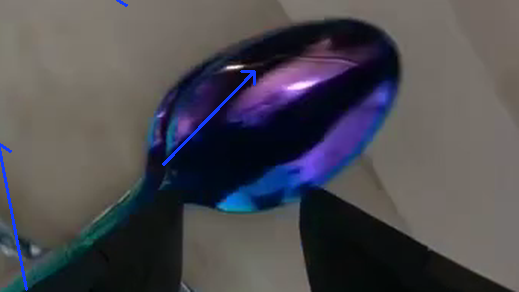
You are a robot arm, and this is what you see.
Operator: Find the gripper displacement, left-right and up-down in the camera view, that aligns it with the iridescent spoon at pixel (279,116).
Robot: Right by 0.8 centimeters, then up by 1.6 centimeters
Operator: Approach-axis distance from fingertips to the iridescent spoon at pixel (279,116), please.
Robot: 2.0 centimeters
